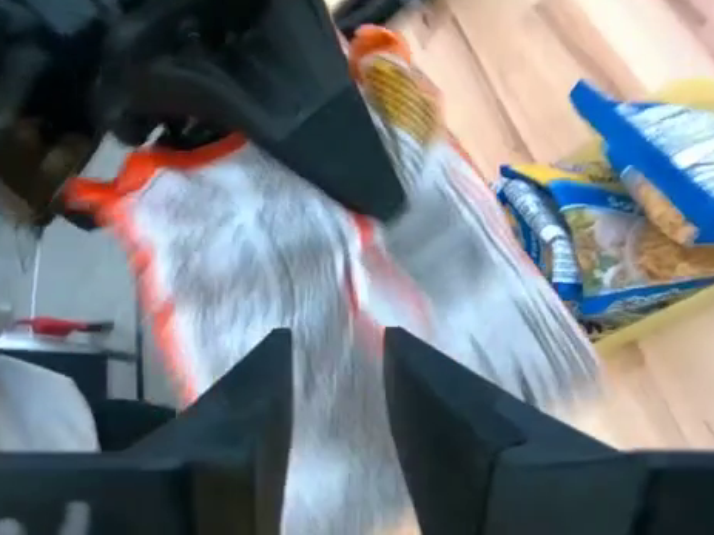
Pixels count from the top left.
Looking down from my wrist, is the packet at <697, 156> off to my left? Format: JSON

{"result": false}

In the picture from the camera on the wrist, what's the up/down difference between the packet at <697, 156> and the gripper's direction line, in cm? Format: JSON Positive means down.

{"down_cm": -1.7}

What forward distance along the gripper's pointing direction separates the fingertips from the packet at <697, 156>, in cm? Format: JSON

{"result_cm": 16.5}

